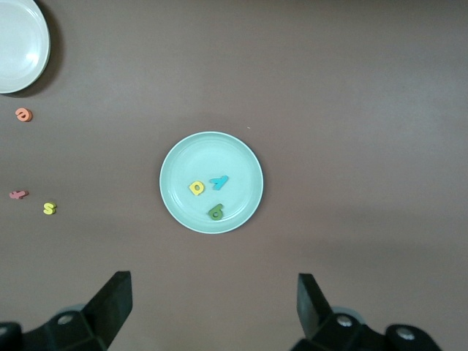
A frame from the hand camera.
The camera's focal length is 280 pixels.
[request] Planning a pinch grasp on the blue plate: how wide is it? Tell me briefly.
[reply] Edge to edge, the blue plate spans 19.8 centimetres.
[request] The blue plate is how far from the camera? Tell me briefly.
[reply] From the viewpoint of this photo, the blue plate is 55.2 centimetres away.
